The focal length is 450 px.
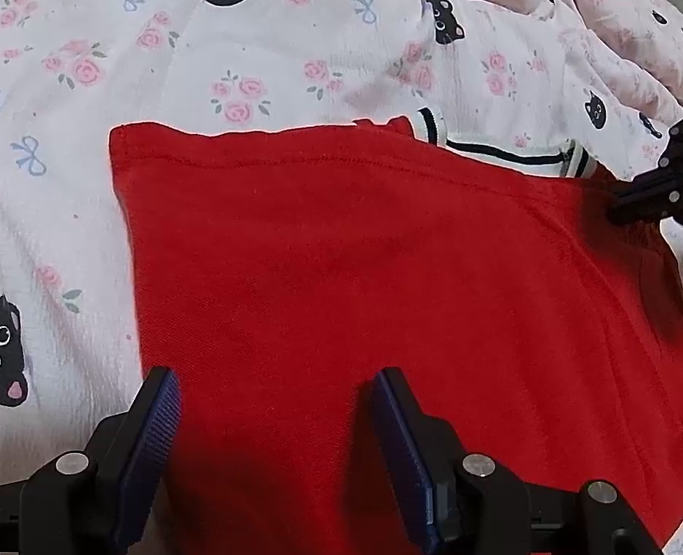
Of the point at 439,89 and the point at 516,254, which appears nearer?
the point at 516,254

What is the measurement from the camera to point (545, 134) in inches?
9.90

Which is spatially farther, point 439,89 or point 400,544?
point 439,89

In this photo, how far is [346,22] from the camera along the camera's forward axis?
19.8 cm

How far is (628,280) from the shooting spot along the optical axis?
22.5 cm

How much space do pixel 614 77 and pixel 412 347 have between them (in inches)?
15.58

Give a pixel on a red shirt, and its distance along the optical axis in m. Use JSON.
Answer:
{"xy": [377, 297], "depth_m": 0.148}

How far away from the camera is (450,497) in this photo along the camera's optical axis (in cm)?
7.6

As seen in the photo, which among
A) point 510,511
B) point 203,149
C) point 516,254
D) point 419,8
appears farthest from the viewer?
point 419,8

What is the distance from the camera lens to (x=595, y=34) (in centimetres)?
39.0

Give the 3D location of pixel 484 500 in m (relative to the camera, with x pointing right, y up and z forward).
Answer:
(0.028, -0.040, 0.072)

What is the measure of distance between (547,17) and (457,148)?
0.230 m

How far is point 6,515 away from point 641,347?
10.52 inches

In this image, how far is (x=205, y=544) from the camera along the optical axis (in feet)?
0.309

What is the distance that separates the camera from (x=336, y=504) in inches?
4.39

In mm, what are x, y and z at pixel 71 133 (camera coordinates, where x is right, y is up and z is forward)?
(-97, 53, 135)

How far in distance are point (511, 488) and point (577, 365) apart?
0.393ft

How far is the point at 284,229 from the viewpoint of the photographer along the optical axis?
14.5 centimetres
